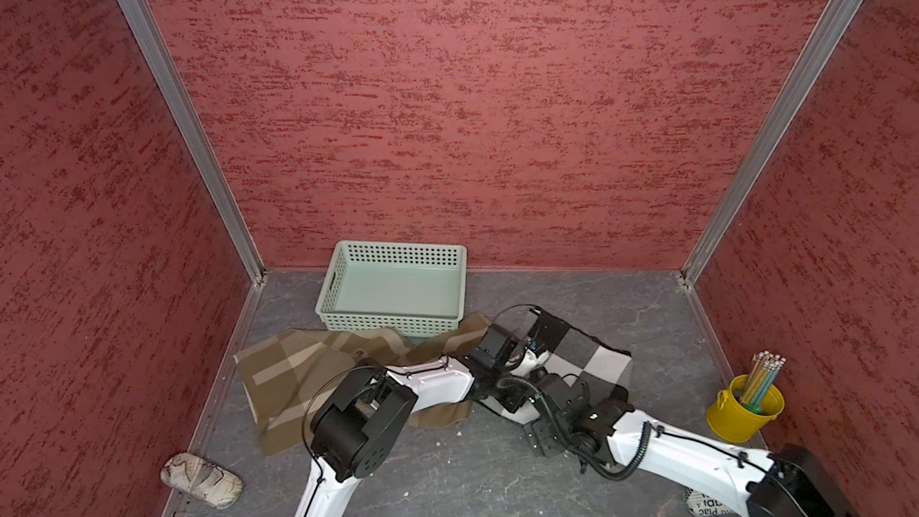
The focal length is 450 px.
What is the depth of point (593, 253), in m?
1.227
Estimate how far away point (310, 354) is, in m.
1.056
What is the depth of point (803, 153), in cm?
88.6
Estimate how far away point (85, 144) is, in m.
0.689
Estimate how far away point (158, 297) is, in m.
0.858
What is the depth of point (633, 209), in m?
1.108
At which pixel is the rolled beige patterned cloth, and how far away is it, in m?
(217, 485), 0.838 m
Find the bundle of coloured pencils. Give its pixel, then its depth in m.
(765, 366), 0.847 m
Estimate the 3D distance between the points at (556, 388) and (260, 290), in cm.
88.2
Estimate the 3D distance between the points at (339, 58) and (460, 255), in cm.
52.1
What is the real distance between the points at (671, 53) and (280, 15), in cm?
70.3
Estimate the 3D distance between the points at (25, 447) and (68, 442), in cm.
6.6
